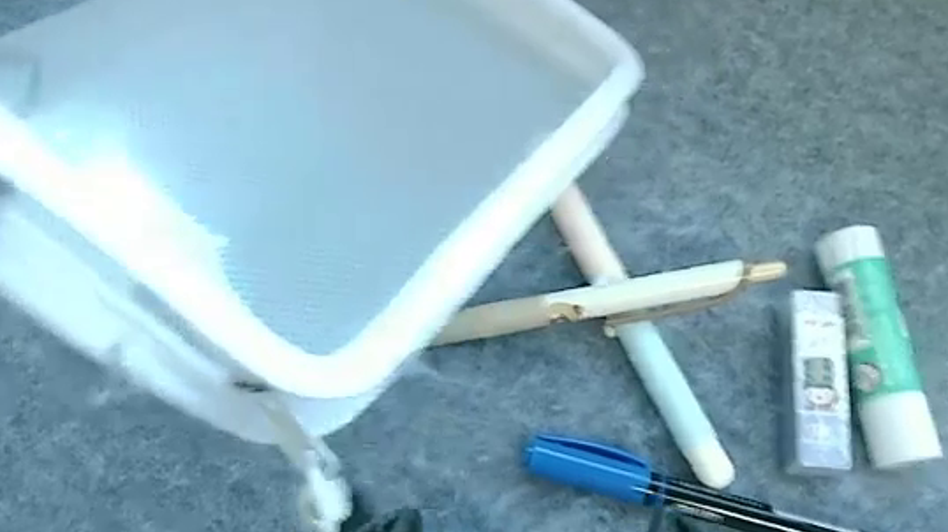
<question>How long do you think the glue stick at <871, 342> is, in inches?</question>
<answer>roughly 3.2 in</answer>
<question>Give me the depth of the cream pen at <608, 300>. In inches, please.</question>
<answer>roughly 10.2 in</answer>
